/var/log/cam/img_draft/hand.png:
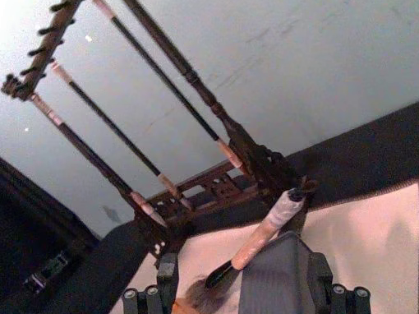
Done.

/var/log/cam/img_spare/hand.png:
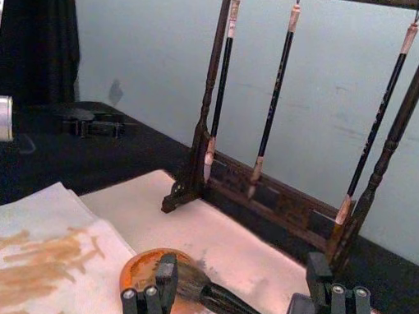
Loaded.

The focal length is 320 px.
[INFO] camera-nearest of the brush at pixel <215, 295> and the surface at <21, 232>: the brush at pixel <215, 295>
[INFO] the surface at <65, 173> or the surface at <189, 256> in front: the surface at <189, 256>
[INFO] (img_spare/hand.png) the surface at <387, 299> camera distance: 40 cm
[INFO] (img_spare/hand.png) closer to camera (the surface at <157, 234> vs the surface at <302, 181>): the surface at <157, 234>
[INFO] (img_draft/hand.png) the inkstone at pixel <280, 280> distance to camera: 25 cm
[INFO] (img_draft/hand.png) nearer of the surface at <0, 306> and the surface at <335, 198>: the surface at <335, 198>
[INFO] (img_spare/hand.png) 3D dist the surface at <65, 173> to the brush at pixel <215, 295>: 37 cm
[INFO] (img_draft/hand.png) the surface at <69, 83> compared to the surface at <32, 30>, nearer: the surface at <69, 83>
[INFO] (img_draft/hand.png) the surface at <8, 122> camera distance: 90 cm
